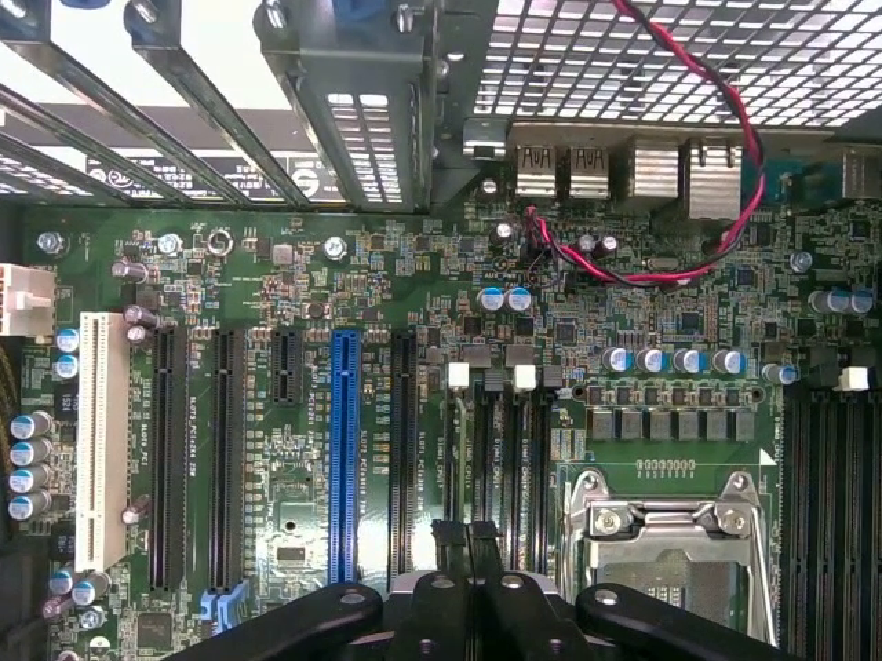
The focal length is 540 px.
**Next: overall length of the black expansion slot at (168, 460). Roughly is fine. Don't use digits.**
four inches

